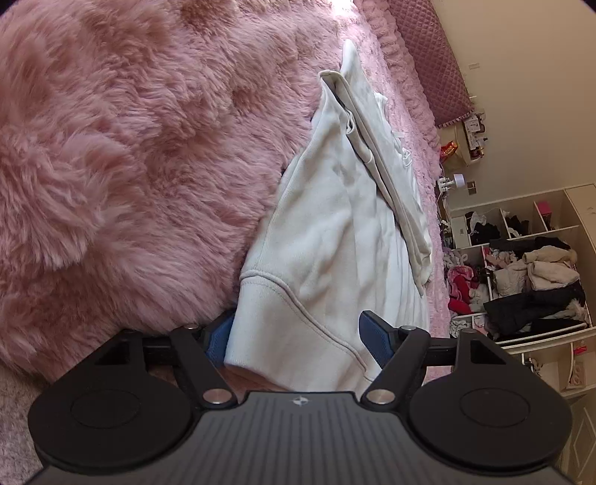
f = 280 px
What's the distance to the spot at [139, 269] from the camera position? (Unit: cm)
It's roughly 9.5 centimeters from the lens.
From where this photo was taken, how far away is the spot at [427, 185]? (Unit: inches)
I'd say 42.6 inches.
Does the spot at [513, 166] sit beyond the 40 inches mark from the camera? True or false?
true
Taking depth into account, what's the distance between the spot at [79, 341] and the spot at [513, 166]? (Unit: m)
It comes to 3.183 meters.
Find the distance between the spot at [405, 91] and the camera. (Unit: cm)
Roughly 141.3 centimeters.
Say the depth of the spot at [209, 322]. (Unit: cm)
Looks like 11.6 centimeters.
